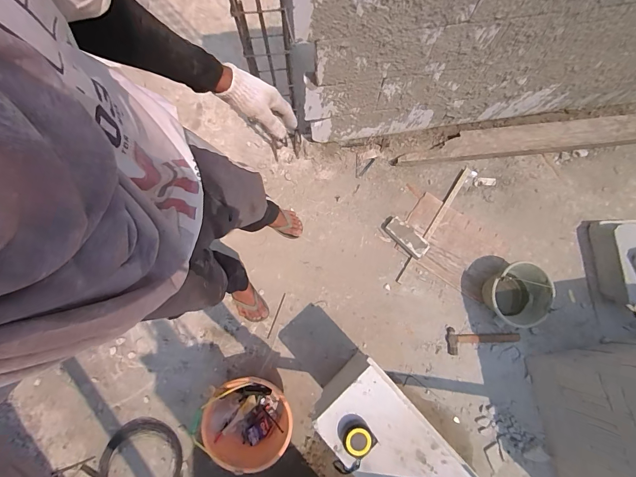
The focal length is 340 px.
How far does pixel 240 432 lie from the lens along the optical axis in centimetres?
127.0

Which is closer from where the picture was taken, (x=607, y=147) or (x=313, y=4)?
(x=313, y=4)

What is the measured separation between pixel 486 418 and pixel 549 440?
0.215m

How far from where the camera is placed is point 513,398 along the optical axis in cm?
127.5

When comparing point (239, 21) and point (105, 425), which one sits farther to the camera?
point (105, 425)

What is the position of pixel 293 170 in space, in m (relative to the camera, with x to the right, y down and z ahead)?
(-0.108, -0.308, 1.554)

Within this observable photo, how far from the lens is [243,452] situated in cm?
115.8

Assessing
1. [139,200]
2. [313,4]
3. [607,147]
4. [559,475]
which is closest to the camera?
[139,200]

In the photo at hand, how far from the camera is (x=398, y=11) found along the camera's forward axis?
0.923 m

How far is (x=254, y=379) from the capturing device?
118.0cm

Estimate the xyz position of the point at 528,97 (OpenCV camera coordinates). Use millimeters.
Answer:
(870, -583, 1389)

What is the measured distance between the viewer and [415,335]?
1.373m

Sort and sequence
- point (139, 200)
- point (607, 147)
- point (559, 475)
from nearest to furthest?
1. point (139, 200)
2. point (559, 475)
3. point (607, 147)

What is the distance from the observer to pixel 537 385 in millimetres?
1221

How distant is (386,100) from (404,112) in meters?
0.133

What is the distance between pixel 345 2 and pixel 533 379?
1.386m

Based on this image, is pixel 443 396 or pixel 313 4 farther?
pixel 443 396

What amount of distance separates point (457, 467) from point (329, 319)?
71.6 cm

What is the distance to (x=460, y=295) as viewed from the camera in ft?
4.560

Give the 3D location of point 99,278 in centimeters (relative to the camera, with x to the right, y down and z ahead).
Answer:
(-17.1, 3.1, 27.0)

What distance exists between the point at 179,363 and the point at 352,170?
3.581ft

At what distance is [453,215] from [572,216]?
1.674ft

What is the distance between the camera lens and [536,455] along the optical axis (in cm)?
121.9
